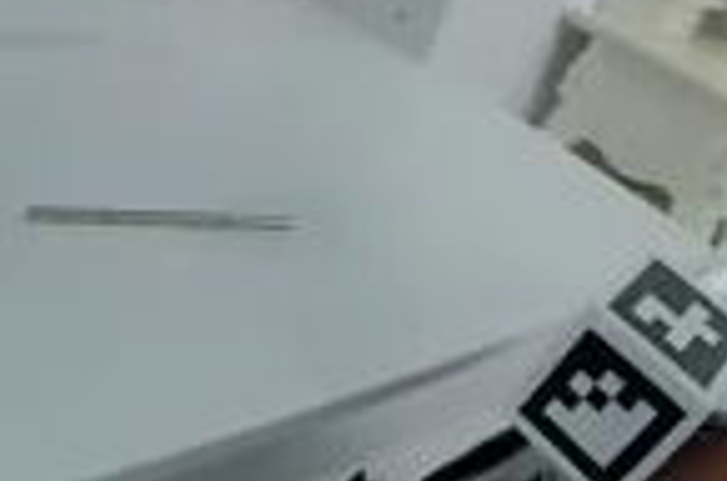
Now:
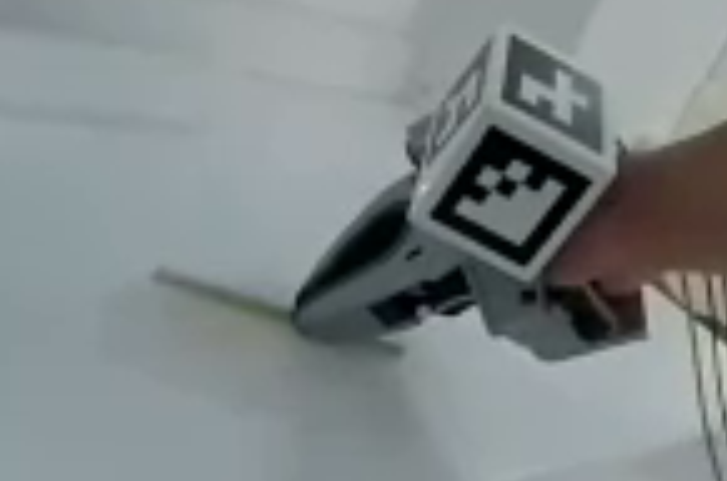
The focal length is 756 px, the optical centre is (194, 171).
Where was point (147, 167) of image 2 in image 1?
[26, 84]
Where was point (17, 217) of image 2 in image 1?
out of view
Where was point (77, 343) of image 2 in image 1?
out of view
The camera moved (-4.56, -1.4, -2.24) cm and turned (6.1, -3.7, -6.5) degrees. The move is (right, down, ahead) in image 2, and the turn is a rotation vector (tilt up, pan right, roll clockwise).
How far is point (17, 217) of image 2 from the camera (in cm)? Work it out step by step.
In image 1: out of view, so can't triangulate
Estimated depth ≈ 45.1 cm
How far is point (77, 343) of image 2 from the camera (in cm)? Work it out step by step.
In image 1: out of view, so can't triangulate
Estimated depth ≈ 36.6 cm
